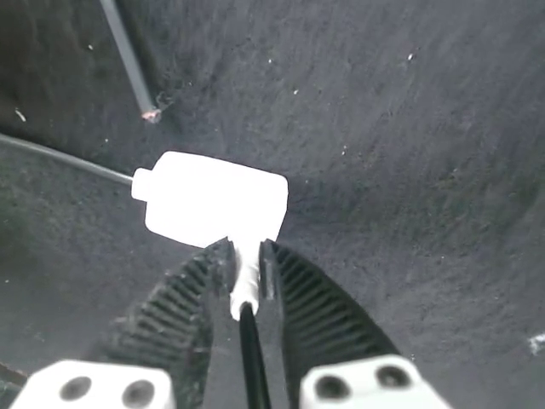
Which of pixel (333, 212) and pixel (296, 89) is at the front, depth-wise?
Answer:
pixel (296, 89)
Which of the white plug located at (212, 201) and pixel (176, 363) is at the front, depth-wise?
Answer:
pixel (176, 363)
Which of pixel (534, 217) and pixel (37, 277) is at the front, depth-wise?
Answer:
pixel (534, 217)
